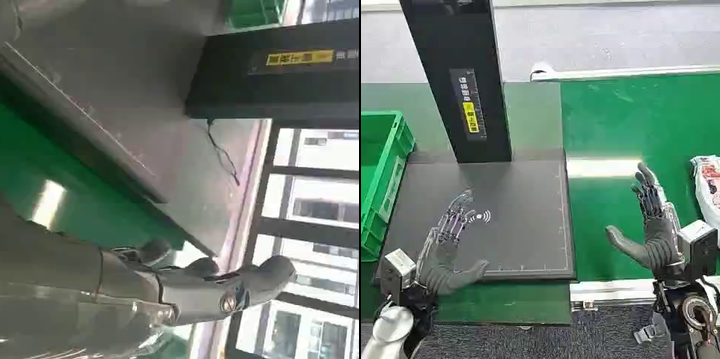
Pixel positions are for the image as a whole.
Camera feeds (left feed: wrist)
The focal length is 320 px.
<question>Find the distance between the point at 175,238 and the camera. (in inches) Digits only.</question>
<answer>25.5</answer>
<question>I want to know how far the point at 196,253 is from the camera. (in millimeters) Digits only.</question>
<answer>717</answer>
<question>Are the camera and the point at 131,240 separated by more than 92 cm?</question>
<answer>no</answer>
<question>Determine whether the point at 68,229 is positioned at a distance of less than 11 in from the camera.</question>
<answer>no</answer>
